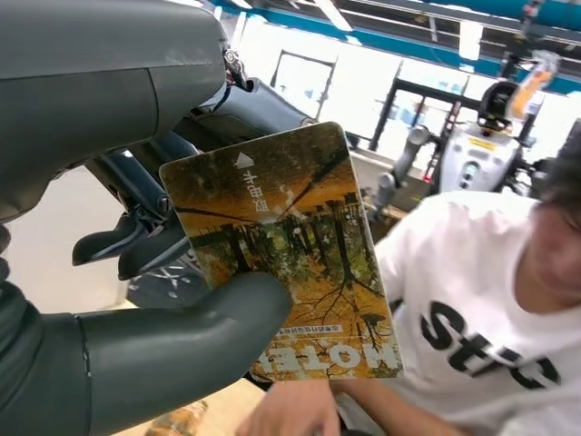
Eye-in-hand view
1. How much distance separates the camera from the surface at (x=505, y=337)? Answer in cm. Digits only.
53.8
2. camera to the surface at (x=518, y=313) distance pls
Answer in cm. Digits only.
53.2
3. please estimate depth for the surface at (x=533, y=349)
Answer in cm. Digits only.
51.6
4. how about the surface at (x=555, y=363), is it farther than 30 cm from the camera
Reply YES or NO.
YES.
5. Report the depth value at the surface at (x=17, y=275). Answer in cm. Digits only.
46.3
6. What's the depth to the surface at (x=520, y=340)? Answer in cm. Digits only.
52.6
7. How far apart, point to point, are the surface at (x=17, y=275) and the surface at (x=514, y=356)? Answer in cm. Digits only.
64.6
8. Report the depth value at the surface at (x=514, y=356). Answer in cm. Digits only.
52.7
